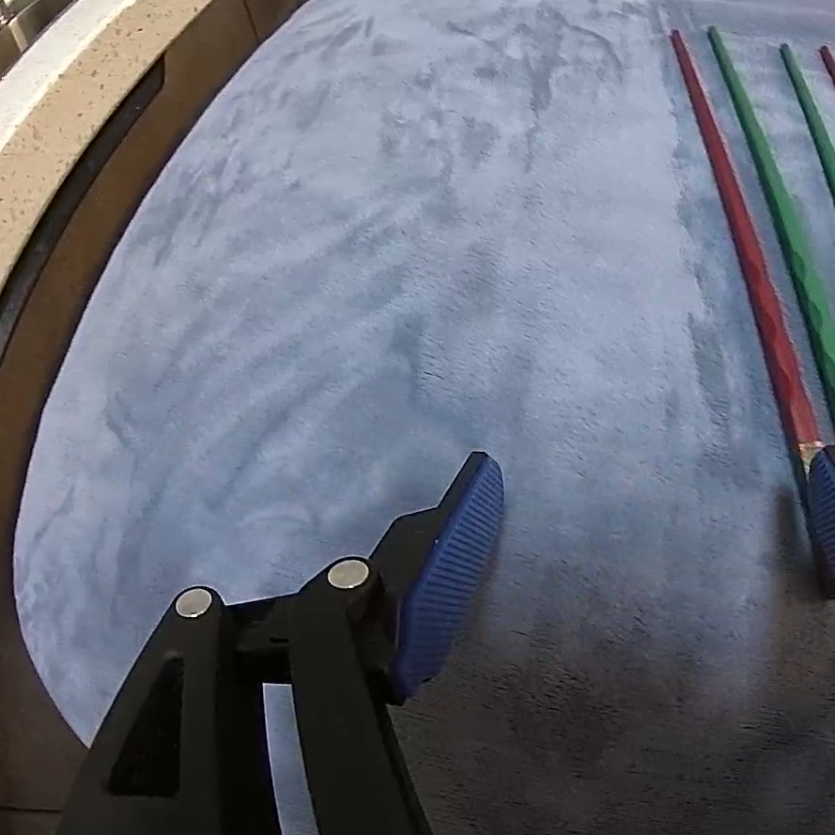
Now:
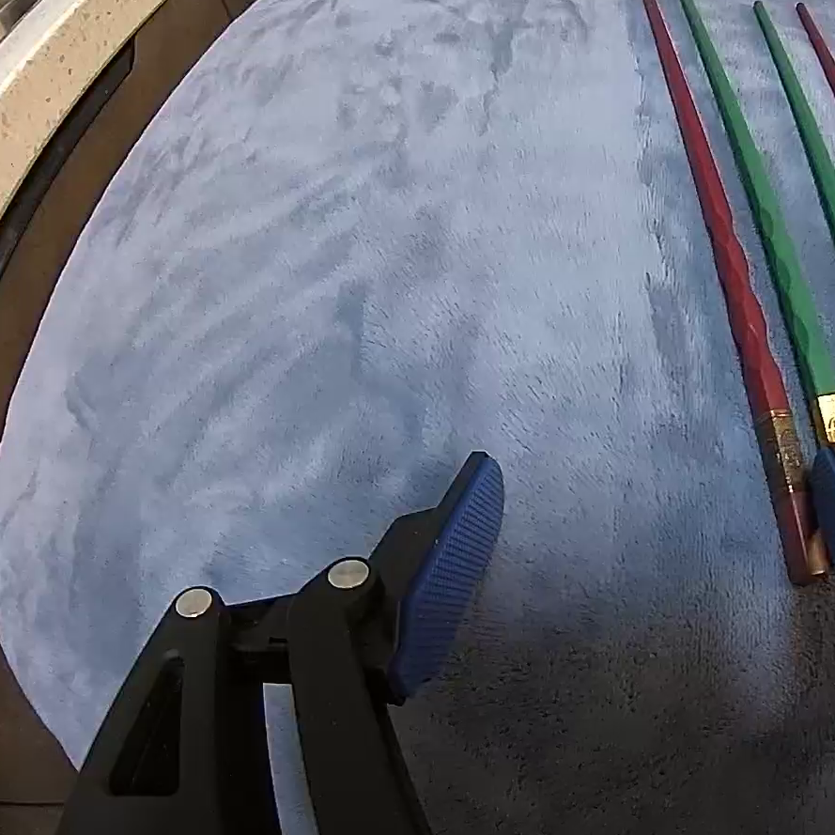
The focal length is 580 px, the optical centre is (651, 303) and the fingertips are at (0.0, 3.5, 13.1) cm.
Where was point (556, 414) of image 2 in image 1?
[608, 443]
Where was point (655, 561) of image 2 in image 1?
[700, 577]
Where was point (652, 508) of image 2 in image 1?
[697, 530]
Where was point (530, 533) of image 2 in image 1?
[586, 553]
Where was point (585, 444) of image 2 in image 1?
[635, 471]
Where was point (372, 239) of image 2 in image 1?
[425, 274]
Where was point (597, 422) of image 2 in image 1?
[646, 451]
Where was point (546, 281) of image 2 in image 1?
[595, 317]
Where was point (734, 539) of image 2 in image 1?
[771, 557]
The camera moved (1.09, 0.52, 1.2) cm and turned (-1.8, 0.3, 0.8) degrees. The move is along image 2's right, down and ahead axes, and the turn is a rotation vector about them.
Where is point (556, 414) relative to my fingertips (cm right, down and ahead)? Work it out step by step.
Match in image 1: (608, 443)
Lens distortion: small
Corrected for the turn = (608, 443) rotated by (1.8, -0.3, -0.8) degrees = (607, 425)
Parallax in x = 607 - 556 = 51 px
Pixels from centre = 607 - 651 = -44 px
Depth = (focal length · move right - pixels from centre · move ahead) / parallax = (580 · 1.09 - (-44) · 1.2) / 51 = (632.2 - (-52.8)) / 51 = 685 / 51 = 13.4 cm
Right of the camera = (x - centre x) · depth / focal length = (556 - 651) · 13.4 / 580 = -2.2 cm
Down from the camera = (y - centre y) · depth / focal length = (414 - 303) · 13.4 / 580 = 2.6 cm
From the fingertips = (right, down, depth) - fingertips = (-2.2, 2.6, 13.4) - (0.0, 3.5, 13.1) = (-2.2, -0.9, 0.3) cm
Between the fingers? maybe
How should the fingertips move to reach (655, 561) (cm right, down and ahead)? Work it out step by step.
Match in image 1: (700, 577)
Lens distortion: too large to triangulate
Estimated depth ≈ 11.4 cm
Right of the camera ≈ 0.1 cm
Down from the camera ≈ 5.4 cm
From the fingertips = (right, down, depth) - fingertips = (0.1, 5.4, 11.4) - (0.0, 3.5, 13.1) = (0.1, 1.9, -1.7) cm
Between the fingers? maybe
